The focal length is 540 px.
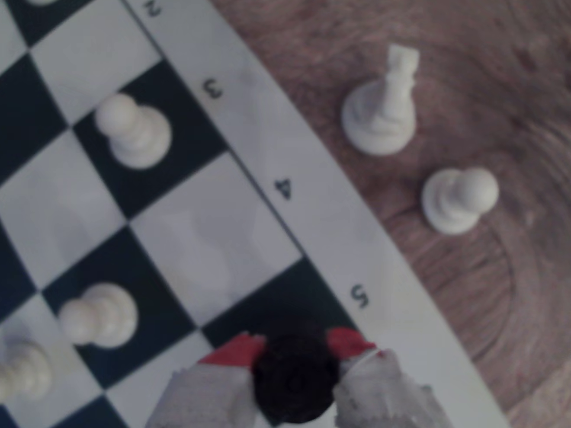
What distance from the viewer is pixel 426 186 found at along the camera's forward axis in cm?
14.9

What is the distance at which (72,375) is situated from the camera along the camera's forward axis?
0.474ft

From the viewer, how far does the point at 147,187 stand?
151 millimetres

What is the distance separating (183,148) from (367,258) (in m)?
0.061

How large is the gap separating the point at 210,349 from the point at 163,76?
82 mm

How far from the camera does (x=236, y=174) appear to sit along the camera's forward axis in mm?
151

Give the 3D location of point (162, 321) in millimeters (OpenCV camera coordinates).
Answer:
(-35, 30, 147)

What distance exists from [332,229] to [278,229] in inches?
0.58

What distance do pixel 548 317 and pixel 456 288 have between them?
35 millimetres

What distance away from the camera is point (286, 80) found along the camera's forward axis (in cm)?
15.5

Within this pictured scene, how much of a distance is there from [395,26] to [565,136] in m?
0.067

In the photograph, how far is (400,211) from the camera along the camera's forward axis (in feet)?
0.496

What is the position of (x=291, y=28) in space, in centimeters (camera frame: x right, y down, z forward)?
(0.2, -5.8, 15.6)

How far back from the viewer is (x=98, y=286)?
14.2 cm

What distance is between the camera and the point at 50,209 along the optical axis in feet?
0.491

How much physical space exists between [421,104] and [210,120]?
0.208 feet

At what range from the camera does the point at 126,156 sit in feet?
0.477

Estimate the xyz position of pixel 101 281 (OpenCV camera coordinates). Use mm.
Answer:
(-54, 19, 148)
